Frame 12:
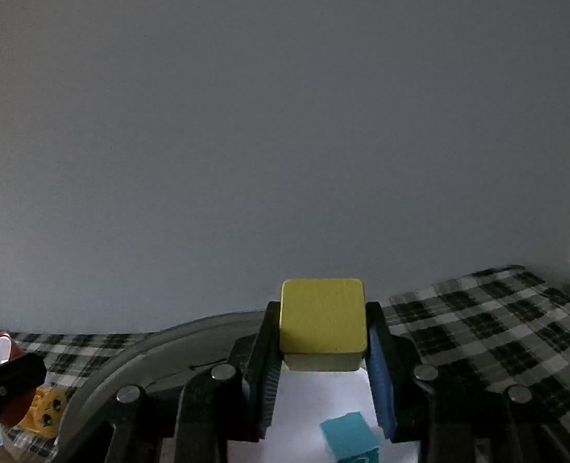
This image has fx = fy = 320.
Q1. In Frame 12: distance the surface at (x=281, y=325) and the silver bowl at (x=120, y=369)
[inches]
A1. 8.9

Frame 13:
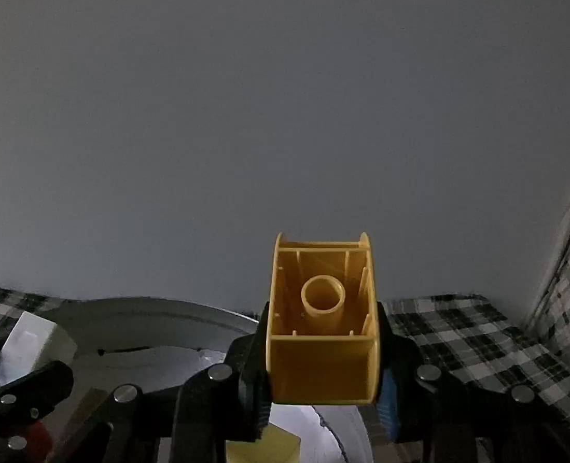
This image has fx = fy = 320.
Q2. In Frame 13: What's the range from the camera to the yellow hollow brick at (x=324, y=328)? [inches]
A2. 4.4

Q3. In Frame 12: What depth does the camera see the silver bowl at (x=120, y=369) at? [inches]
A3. 9.7

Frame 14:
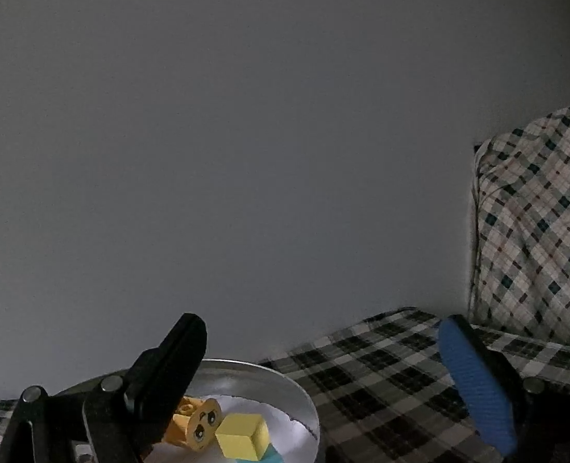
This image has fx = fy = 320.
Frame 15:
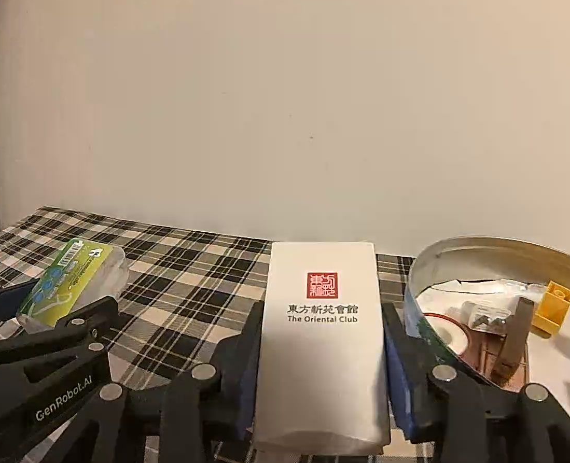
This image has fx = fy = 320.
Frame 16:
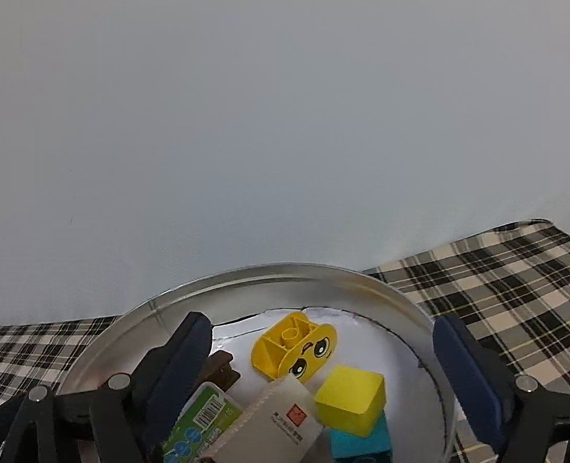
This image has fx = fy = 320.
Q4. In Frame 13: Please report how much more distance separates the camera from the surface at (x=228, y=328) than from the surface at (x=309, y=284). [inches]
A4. 5.5

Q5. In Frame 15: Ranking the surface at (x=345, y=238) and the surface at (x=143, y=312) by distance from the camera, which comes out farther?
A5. surface at (x=345, y=238)

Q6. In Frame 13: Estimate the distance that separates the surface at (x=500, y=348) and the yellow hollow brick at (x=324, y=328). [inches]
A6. 12.4

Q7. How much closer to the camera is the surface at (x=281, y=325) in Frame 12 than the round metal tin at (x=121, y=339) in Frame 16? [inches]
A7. 5.2

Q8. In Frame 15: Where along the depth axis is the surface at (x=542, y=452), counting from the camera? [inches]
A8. 1.5

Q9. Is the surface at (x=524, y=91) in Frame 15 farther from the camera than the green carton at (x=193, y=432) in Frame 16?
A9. yes

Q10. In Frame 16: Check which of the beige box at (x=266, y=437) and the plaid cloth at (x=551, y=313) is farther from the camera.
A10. plaid cloth

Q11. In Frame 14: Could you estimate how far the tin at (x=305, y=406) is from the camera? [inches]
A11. 9.1

